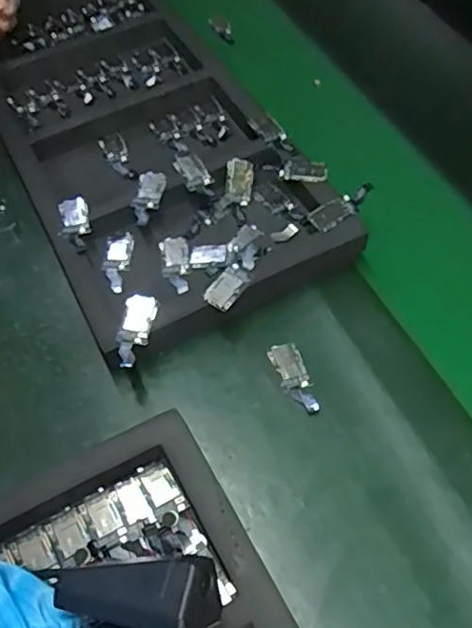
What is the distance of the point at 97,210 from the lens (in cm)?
48.1

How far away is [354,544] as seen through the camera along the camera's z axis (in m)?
0.343

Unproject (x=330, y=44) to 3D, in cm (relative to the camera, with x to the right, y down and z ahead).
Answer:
(23.6, -66.6, 149.4)

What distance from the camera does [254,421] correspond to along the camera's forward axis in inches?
15.58

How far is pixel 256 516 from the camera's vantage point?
0.355 meters

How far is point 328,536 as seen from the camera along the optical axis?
0.347 metres

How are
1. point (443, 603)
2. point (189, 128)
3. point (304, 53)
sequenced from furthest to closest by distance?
1. point (304, 53)
2. point (189, 128)
3. point (443, 603)

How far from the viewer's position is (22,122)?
57.8cm

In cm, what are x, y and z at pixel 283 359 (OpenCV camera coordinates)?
(3.5, 3.5, 42.0)

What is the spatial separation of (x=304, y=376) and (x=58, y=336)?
0.195 meters

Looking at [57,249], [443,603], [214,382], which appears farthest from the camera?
[57,249]

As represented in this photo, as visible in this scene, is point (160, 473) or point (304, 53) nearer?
point (160, 473)

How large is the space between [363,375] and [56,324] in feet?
0.795

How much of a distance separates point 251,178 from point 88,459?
275 mm

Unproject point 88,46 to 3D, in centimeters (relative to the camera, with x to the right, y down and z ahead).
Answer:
(-15.8, -28.3, 63.6)

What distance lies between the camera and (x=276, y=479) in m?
0.371

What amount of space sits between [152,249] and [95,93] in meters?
0.222

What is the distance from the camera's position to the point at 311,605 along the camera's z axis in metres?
0.323

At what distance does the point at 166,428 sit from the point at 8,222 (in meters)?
0.261

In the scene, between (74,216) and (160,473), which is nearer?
(160,473)

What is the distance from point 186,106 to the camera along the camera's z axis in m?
0.573

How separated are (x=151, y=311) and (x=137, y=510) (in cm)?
14.3

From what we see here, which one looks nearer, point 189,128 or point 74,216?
point 74,216
